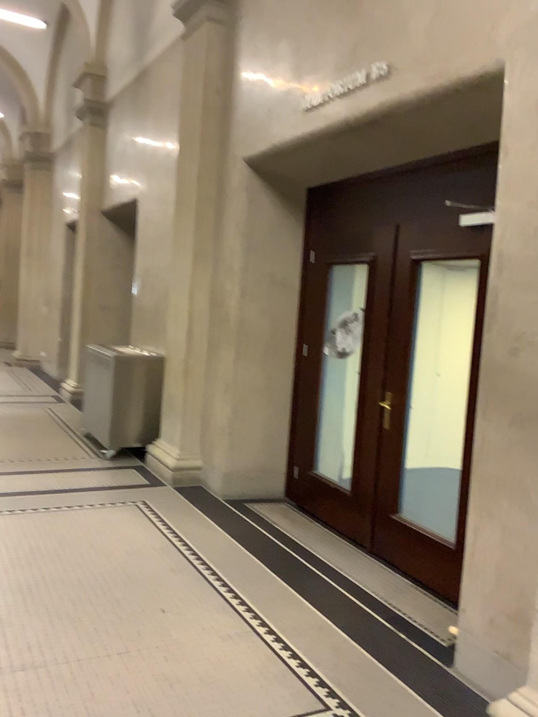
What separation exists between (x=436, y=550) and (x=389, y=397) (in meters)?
0.98

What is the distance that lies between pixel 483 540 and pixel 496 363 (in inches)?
30.1

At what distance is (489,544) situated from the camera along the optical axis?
2861mm

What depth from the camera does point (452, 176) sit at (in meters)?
3.91

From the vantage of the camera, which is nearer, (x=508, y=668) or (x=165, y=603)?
(x=508, y=668)

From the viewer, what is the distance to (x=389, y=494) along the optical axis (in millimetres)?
4398

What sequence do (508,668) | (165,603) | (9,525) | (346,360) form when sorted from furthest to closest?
(346,360)
(9,525)
(165,603)
(508,668)

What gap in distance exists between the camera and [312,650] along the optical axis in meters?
3.14

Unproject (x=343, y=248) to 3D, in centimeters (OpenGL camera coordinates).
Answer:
(55, 82, -492)

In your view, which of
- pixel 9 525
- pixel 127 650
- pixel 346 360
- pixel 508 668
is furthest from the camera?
pixel 346 360

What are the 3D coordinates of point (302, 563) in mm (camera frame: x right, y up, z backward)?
(209, -1267, -4171)

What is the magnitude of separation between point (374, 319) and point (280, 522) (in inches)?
64.5

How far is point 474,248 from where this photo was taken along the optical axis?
12.3 feet

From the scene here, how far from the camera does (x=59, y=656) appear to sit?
292cm

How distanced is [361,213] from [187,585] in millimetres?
2744

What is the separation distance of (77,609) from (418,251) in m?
2.81

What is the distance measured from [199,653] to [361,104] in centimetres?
302

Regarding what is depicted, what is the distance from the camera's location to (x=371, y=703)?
278 centimetres

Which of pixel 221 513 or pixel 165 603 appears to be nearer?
pixel 165 603

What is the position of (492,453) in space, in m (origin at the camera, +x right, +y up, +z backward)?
(0.95, -0.41, -2.85)

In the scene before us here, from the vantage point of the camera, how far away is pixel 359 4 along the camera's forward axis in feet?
12.7

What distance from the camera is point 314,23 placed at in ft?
14.2

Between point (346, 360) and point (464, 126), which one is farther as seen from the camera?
point (346, 360)
